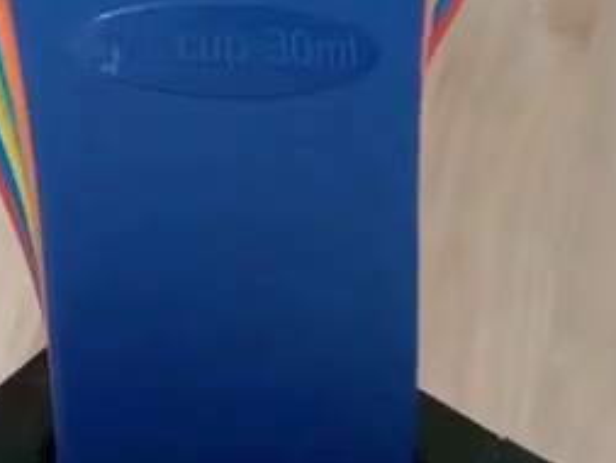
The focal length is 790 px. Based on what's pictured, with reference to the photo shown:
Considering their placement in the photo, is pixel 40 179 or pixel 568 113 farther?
pixel 568 113

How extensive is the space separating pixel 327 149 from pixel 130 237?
19 millimetres

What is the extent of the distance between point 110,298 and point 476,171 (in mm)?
209

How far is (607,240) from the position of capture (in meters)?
0.265

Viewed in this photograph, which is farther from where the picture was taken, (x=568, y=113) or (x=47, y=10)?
(x=568, y=113)

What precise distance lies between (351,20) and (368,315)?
1.02 inches

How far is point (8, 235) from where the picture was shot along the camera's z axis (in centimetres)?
22.0

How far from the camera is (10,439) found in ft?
0.230

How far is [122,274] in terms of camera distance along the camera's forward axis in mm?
68

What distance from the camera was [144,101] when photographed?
0.218 ft

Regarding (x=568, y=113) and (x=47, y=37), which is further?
(x=568, y=113)

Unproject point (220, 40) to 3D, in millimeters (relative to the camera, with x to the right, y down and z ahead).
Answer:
(-8, -16, 68)

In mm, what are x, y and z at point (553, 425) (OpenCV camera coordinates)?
(66, 54, 239)

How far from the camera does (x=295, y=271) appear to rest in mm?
72

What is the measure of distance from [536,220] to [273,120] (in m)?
0.205

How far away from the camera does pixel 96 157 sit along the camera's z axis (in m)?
0.066

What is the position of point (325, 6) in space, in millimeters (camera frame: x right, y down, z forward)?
(1, -19, 70)

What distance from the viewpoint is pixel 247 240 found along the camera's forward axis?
2.76 inches

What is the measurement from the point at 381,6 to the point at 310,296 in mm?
26

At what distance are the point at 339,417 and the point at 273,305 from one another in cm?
1.2

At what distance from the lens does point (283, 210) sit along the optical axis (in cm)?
7.1
